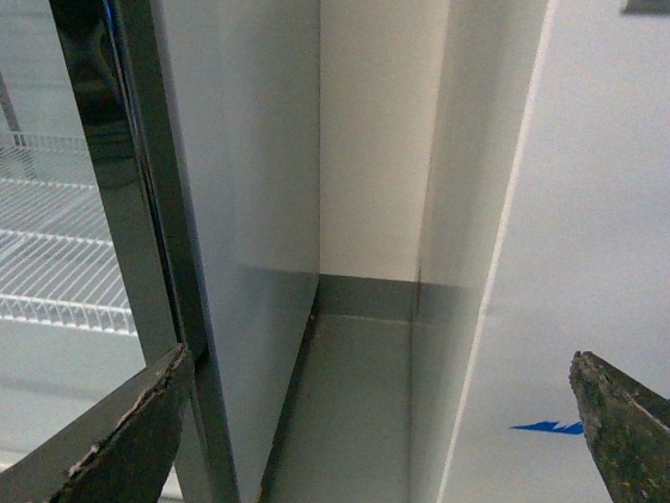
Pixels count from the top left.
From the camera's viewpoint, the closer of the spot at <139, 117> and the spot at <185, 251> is the spot at <139, 117>.
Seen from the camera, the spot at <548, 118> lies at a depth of 21.4 cm.
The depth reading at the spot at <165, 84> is 27.6 cm.
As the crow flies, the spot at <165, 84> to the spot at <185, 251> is 11.0 cm.
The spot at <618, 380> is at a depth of 8.6 cm.
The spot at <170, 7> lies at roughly 26.8 cm from the camera.
